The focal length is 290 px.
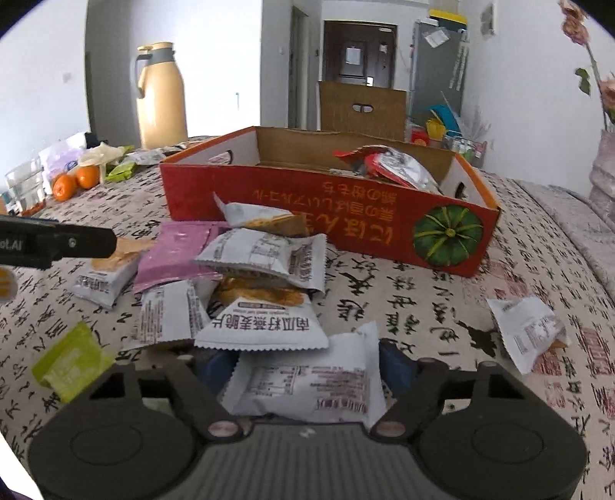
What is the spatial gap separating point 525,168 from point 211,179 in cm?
143.9

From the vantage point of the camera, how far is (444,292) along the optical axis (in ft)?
0.69

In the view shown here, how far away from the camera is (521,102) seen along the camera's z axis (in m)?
0.98

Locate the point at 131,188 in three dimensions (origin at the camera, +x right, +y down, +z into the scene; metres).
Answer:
(-0.298, -0.151, 0.396)

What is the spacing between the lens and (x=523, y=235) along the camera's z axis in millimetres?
306

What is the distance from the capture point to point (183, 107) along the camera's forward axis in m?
0.61

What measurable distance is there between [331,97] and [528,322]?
1.18m

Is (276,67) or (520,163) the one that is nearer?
(520,163)

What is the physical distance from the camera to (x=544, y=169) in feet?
2.74

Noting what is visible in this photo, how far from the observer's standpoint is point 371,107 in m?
1.04

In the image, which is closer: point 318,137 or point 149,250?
point 149,250

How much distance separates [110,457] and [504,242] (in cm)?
38.0

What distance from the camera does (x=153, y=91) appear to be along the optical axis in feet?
1.73

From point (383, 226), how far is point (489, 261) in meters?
0.13

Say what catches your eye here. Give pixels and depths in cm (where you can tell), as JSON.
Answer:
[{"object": "white snack packet", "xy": [307, 380], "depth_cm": 11.0}, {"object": "red cardboard box", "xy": [307, 207]}, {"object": "green packet", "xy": [73, 362], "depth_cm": 12.1}, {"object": "lone white packet", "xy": [527, 330], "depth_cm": 14.6}]

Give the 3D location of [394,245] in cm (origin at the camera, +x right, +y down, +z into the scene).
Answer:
(7.2, -2.8, 23.2)

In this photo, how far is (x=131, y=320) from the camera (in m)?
0.18

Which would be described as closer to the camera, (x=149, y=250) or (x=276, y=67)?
(x=149, y=250)
